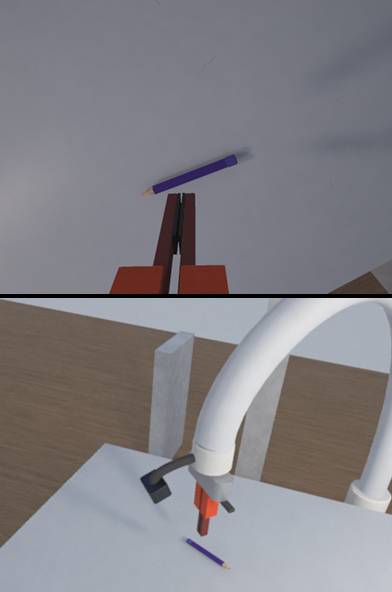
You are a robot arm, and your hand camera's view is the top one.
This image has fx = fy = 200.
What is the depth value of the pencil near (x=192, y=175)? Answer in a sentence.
The pencil near (x=192, y=175) appears at a camera distance of 183 mm.
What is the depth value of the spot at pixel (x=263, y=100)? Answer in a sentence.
The spot at pixel (x=263, y=100) appears at a camera distance of 166 mm.
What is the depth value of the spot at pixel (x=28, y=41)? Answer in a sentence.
The spot at pixel (x=28, y=41) appears at a camera distance of 144 mm.
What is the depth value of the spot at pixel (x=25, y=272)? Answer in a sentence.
The spot at pixel (x=25, y=272) appears at a camera distance of 245 mm.
